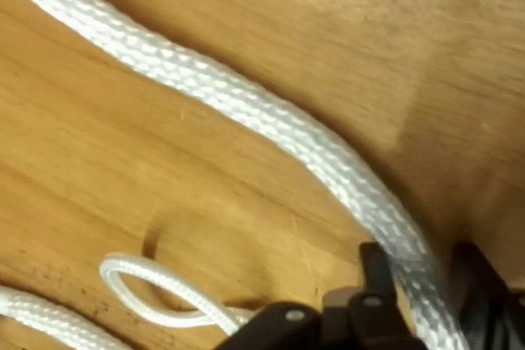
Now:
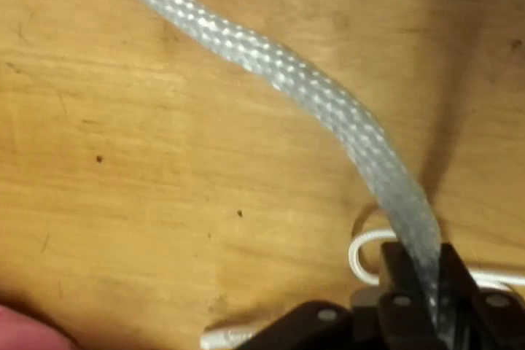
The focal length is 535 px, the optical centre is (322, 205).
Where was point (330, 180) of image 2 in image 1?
[95, 76]
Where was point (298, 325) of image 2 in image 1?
on the gripper
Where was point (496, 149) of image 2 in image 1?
[349, 79]
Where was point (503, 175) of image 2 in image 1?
[358, 134]
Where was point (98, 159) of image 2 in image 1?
out of view
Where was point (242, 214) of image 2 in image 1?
out of view
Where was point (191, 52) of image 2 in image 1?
out of view
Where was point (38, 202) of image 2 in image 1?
out of view
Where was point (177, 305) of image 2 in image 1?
out of view
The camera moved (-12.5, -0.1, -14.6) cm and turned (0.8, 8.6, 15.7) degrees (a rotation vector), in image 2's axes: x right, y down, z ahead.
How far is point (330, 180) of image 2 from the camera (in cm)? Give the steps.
Same point in image 1: (95, 76)
Lens distortion: small
Corrected for the turn = (95, 76) rotated by (-0.8, -8.6, -15.7) degrees = (-34, 156)
Parallax in x = -34 − 330 = -364 px
Pixels from centre = -34 − 322 = -356 px
Depth = (focal length × move right − pixels from centre × move ahead) ÷ parallax = (535 × (-12.5) − (-356) × (-14.6)) ÷ (-364) = (-6687.5 − 5197.6) ÷ (-364) = -11885.1 ÷ (-364) = 32.7 cm
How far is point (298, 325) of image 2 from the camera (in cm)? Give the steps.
Same point in image 1: it moves with the camera, so can't triangulate
Depth by eye ≈ 11.6 cm
